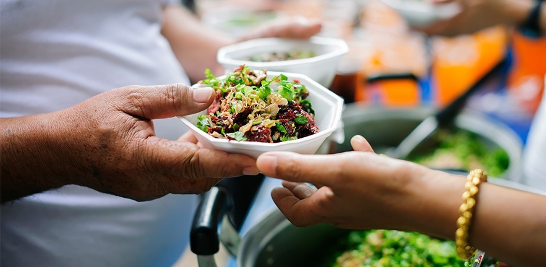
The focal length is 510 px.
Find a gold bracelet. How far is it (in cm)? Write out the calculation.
Location: (468, 212)
Opposite edges: (460, 257), (475, 169)
Size in pixels = sqrt((475 - 460)^2 + (257 - 169)^2) = 89 px
True size: about 7.1 cm
Depth = focal length * true size / size in pixels = 510 * 7.1 / 89 = 40.7 cm
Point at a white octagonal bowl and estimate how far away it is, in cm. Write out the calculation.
Location: (302, 145)
Opposite edges: (199, 141), (342, 108)
Size in pixels = sqrt((342 - 199)^2 + (141 - 108)^2) = 147 px
True size: about 13.0 cm
Depth = focal length * true size / size in pixels = 510 * 13.0 / 147 = 45.1 cm
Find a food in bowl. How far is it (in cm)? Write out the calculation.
Location: (258, 108)
Opposite edges: (212, 104), (313, 113)
Size in pixels = sqrt((313 - 212)^2 + (113 - 104)^2) = 101 px
True size: about 9.3 cm
Depth = focal length * true size / size in pixels = 510 * 9.3 / 101 = 47.0 cm
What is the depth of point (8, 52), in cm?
54.1
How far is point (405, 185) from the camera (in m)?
0.416
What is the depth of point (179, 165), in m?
0.443
